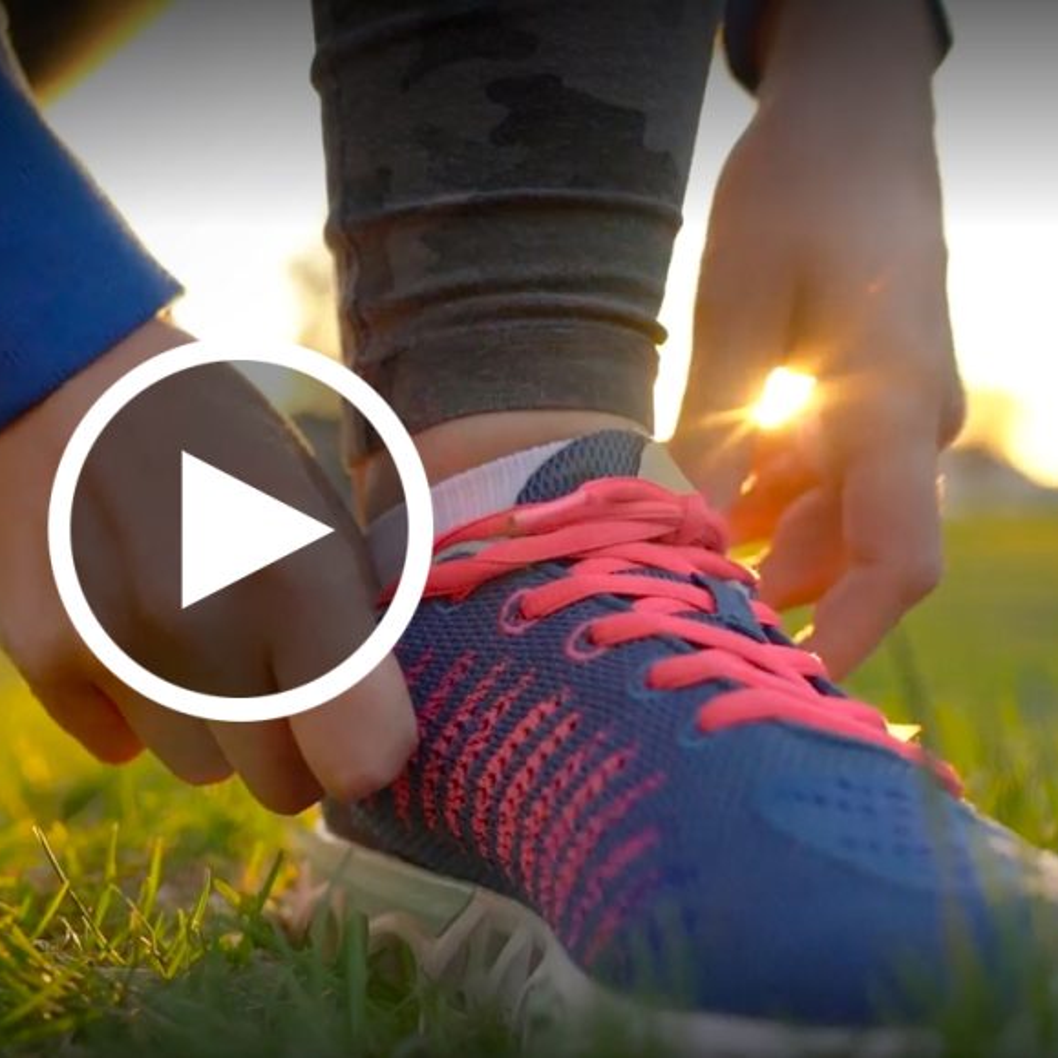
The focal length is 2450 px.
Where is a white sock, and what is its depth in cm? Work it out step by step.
Location: (461, 503)
Endpoints: (370, 554), (569, 441)
Span in pixels = √((569 - 370)² + (554 - 441)²) = 229 px
Real span ≈ 5.4 cm
Distance = focal length × real span / span in pixels = 2450 × 5.4 / 229 = 57.8 cm
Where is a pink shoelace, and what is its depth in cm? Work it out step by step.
Location: (662, 607)
Endpoints: (488, 516), (958, 784)
Span in pixels = √((958 - 488)² + (784 - 516)²) = 541 px
Real span ≈ 12.3 cm
Distance = focal length × real span / span in pixels = 2450 × 12.3 / 541 = 55.7 cm
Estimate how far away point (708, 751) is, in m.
0.500
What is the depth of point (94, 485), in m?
0.505
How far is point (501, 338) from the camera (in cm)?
57.7
